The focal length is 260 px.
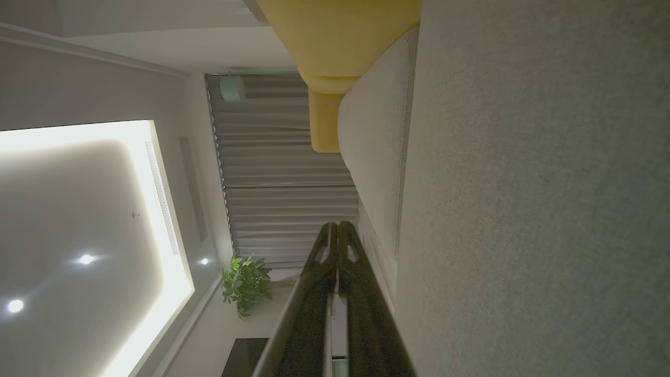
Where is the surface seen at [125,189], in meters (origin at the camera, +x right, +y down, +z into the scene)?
(-2.157, -0.206, 2.597)

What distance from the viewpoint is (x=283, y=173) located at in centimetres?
381.8

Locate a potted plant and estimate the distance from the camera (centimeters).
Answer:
(245, 285), 339.6 centimeters

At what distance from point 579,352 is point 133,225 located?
3.47 metres

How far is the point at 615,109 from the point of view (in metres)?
0.10

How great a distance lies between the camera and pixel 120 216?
8.339 feet

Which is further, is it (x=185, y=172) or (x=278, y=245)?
(x=278, y=245)

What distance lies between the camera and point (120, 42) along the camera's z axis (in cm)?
173.9

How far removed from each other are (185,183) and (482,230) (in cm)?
386.4

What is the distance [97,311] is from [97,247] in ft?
1.91

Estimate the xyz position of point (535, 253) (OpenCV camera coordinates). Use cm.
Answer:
(11.6, 2.6, 14.8)

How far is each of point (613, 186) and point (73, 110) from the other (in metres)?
2.85

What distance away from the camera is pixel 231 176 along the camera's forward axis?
383.1 centimetres

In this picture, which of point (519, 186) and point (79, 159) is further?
point (79, 159)

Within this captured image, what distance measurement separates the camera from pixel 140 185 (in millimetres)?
2814

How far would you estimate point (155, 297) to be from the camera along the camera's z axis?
308.2 cm

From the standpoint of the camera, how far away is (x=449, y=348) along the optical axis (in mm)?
246

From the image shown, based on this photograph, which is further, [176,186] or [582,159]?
[176,186]
